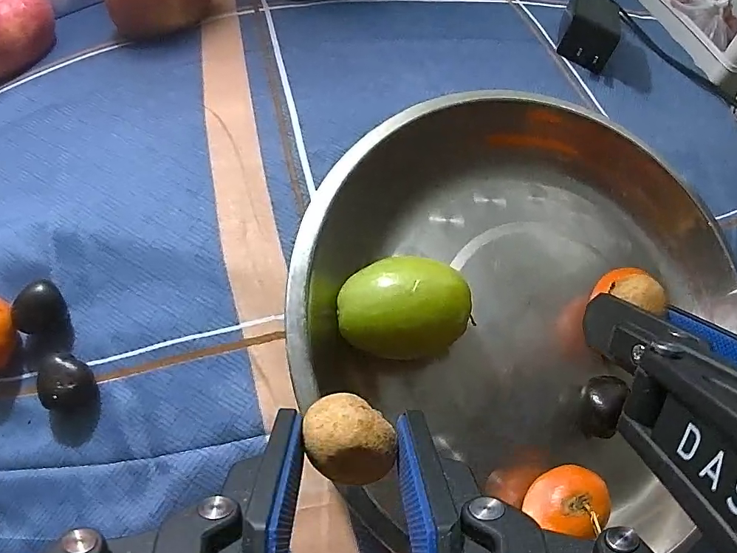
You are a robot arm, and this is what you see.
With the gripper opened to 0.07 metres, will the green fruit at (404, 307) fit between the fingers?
Yes
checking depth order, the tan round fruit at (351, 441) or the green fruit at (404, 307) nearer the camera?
tan round fruit
